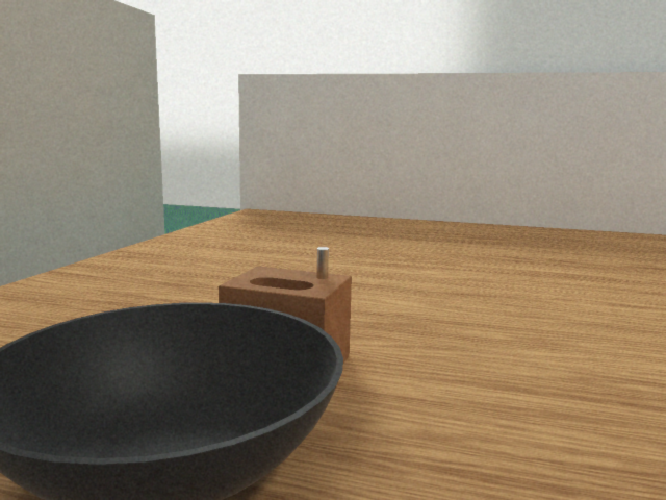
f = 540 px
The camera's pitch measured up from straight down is 78 deg.
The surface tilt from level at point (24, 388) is 62 deg.
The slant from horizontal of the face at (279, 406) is 45 deg.
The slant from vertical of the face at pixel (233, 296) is 0 deg.
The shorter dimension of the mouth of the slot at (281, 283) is 20 millimetres.
